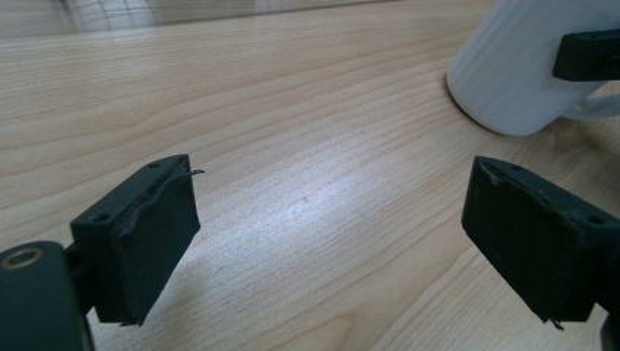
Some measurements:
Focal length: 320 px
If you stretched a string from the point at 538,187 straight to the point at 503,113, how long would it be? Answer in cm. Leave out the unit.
15.9

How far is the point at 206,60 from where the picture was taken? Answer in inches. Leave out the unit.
7.3

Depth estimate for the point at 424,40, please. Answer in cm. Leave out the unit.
27.2

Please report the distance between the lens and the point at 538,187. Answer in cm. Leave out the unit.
7.6

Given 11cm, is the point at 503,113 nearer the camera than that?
No.

